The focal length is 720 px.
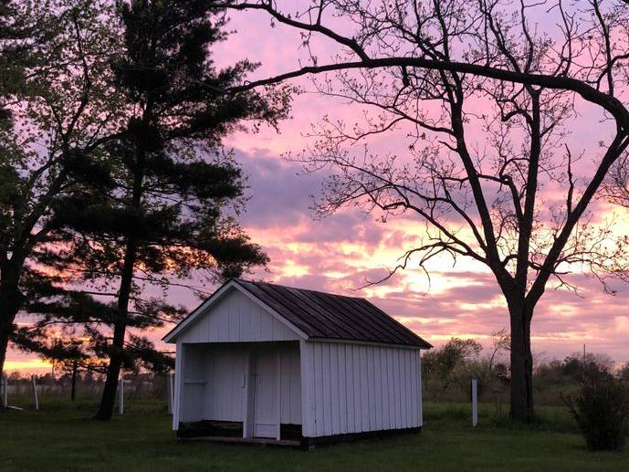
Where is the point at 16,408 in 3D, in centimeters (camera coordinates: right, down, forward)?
(-1251, 725, 3031)

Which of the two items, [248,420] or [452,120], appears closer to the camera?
[248,420]

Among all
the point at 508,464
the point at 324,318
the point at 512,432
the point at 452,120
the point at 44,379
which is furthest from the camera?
the point at 44,379

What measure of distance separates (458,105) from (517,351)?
8543 millimetres

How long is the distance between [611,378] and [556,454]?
233cm

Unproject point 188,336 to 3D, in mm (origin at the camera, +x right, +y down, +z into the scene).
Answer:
(-3134, 2498, 17909)

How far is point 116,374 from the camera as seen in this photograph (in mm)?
24070

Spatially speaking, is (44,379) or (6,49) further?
(44,379)

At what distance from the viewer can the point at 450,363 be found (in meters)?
47.0

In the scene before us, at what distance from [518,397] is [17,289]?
17.7 m

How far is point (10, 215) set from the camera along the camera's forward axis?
25.7 metres

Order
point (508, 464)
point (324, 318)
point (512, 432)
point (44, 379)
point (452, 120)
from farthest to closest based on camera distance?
1. point (44, 379)
2. point (452, 120)
3. point (512, 432)
4. point (324, 318)
5. point (508, 464)

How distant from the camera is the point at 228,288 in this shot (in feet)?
55.9

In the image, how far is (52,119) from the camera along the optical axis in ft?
91.3

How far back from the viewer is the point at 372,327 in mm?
19007

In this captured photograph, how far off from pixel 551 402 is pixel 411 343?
17015 mm

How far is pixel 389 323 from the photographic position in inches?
810

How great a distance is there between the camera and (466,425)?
22.8 meters

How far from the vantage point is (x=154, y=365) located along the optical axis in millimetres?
24485

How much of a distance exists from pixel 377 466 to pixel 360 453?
201 centimetres

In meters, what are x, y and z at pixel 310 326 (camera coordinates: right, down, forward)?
(-0.08, 2.00, 15.91)

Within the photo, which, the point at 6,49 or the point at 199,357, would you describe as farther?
the point at 6,49

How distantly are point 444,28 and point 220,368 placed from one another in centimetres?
1010
